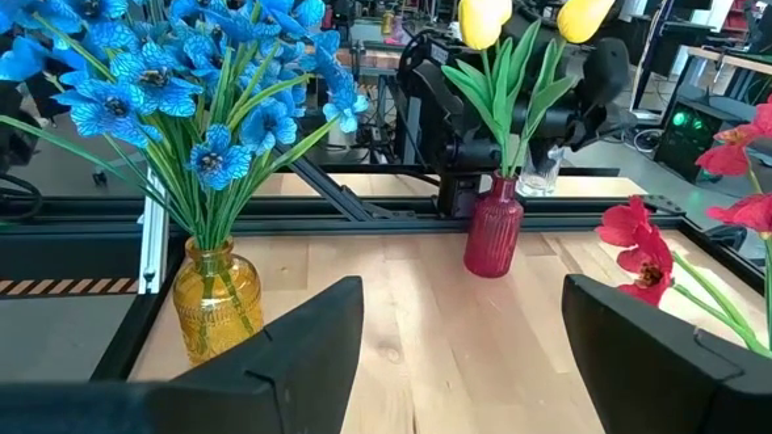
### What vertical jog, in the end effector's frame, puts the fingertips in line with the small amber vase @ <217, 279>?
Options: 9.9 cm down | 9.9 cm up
9.9 cm down

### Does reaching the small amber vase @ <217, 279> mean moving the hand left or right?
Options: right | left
left

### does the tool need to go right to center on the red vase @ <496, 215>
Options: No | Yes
Yes

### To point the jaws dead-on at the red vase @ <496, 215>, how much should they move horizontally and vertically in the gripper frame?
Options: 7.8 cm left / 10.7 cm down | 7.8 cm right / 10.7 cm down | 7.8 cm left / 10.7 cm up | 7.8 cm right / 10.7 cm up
7.8 cm right / 10.7 cm down

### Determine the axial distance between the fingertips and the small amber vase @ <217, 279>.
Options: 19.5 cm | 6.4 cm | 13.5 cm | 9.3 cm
19.5 cm

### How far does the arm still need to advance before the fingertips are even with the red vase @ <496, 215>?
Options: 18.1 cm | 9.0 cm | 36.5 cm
36.5 cm

